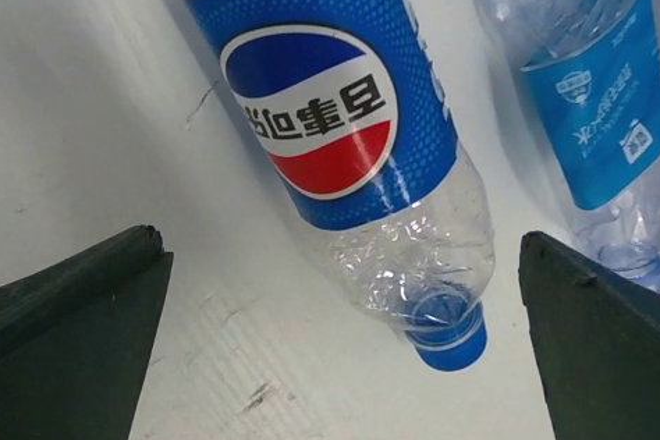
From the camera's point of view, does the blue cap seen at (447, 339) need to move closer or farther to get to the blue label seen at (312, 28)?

Closer

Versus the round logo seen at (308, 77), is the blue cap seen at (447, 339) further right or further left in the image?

Right

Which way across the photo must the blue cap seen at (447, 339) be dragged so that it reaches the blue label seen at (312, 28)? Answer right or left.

Left

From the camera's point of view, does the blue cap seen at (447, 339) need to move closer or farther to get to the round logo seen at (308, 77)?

Closer

